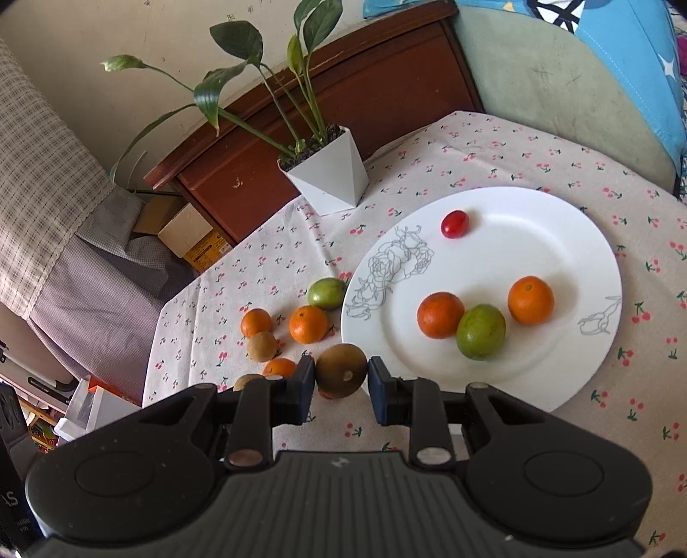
### Determine whether the spot at (x=109, y=207) or the green fruit at (x=481, y=332) is closer to the camera.
the green fruit at (x=481, y=332)

### Which one is more in the foreground, the spot at (x=580, y=351) or the spot at (x=193, y=374)?
the spot at (x=580, y=351)

### Taking depth into account, what's the distance between the green fruit at (x=481, y=332) and the plate at (x=537, y=378)?
43 mm

### Where along the depth axis is the plate at (x=537, y=378), counting from the camera?
147 mm

